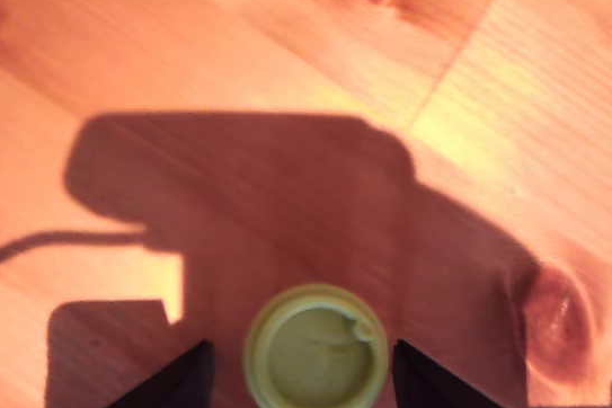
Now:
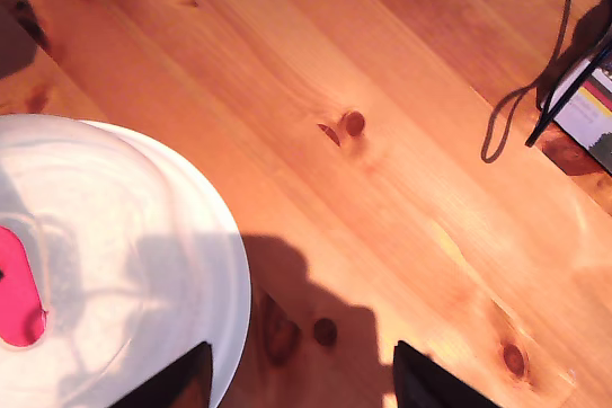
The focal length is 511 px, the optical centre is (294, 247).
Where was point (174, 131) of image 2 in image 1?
out of view
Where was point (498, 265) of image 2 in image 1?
out of view
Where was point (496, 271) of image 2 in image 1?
out of view
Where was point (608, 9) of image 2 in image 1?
out of view
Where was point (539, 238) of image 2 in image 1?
out of view
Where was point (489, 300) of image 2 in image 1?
out of view
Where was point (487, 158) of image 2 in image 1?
out of view
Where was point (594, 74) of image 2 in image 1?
out of view
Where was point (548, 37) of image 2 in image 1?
out of view
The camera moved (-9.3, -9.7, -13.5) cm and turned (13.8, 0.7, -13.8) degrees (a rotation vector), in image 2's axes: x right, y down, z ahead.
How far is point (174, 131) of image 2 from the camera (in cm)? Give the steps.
Match in image 1: out of view, so can't triangulate
Depth ≈ 31.1 cm
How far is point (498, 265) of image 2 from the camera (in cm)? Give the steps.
Match in image 1: out of view, so can't triangulate
Depth ≈ 30.3 cm
